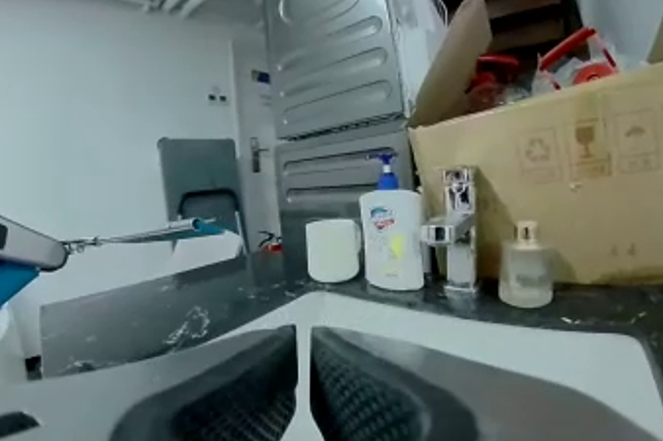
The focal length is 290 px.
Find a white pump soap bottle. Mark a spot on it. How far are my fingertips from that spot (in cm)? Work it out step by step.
Where the fingertips would meet: at (283, 317), depth ≈ 10.7 cm
White pump soap bottle: at (391, 212), depth ≈ 40.8 cm
Ahead = object depth - fingertip depth = 40.8 - 10.7 = 30.1 cm
Right of the fingertips ≈ 13.4 cm
Down from the fingertips ≈ -0.4 cm
Distance = √(ahead² + right² + down²) = √(30.1² + 13.4² + (-0.4)²) = 33.0 cm
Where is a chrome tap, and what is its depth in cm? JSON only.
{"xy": [452, 234], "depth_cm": 29.2}
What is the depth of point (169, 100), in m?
2.29
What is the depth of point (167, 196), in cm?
203.2
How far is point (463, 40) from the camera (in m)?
0.45
